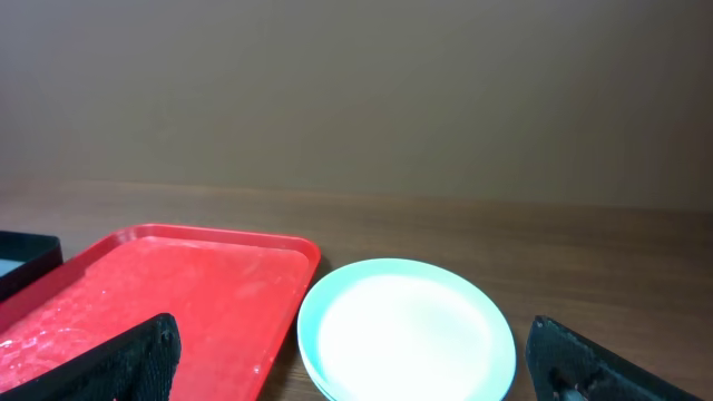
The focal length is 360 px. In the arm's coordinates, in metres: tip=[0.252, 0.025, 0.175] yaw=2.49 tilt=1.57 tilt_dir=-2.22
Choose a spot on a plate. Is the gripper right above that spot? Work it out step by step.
Plate: pixel (404, 335)
Where the gripper would land: below the picture
Error right in the picture ≈ 0.045 m
Error up in the picture ≈ 0.173 m
Picture right, in the arm's axes = (cos(yaw), sin(yaw)) = (cos(2.49), sin(2.49)) = (-0.795, 0.606)
Picture up, in the arm's axes = (-sin(yaw), cos(yaw)) = (-0.606, -0.795)
Move = error right * picture right + error up * picture up = 0.045 * (-0.795, 0.606) + 0.173 * (-0.606, -0.795) = (-0.141, -0.110) m
Goal = tip + move = (0.252, 0.025) + (-0.141, -0.110) = (0.111, -0.085) m
Distance to move = sqrt((-0.141)^2 + (-0.110)^2) = 0.179 m
Lined up (within 0.02 m)? 0.179 >= 0.02, so no
